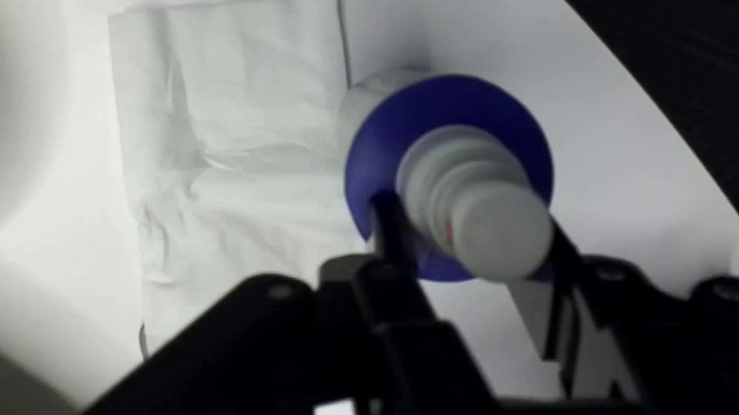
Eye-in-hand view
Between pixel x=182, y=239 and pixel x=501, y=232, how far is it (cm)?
23.7 cm

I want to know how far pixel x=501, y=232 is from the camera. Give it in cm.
12.6 cm

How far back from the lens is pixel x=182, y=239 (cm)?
33.4 cm

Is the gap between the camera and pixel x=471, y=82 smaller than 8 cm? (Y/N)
N

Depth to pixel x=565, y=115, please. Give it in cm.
34.9 cm

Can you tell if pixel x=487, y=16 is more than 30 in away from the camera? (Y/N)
N

